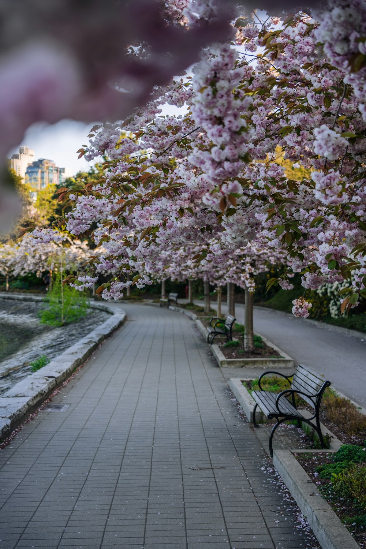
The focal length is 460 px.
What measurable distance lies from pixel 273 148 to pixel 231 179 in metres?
2.42

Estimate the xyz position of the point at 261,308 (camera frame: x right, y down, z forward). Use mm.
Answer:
(4301, 1875, 24938)

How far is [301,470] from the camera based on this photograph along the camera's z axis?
14.3ft

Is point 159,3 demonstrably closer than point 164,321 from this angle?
Yes

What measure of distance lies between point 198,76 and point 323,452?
13.8 ft

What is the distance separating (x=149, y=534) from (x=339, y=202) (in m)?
2.99

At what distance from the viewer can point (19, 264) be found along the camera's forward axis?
36.7 m

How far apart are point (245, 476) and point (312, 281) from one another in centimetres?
214

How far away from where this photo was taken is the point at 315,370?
9711mm

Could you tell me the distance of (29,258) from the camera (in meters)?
34.7

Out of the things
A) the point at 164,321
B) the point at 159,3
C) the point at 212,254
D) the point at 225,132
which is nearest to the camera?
the point at 159,3

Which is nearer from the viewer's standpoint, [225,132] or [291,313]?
[225,132]

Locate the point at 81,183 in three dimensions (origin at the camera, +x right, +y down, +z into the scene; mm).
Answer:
(-980, -880, 4406)

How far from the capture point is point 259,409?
20.9ft

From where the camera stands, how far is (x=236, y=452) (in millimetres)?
5328

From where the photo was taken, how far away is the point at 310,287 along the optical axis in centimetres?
465

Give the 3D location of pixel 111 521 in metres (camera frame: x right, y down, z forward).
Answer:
(-0.62, 2.11, 3.90)

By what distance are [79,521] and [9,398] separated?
3295 mm

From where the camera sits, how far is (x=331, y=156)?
2625 mm

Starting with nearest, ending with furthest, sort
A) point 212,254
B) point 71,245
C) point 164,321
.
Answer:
point 212,254 → point 164,321 → point 71,245

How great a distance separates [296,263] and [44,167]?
375 centimetres

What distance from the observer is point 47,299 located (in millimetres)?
23562

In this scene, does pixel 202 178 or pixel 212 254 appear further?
pixel 212 254
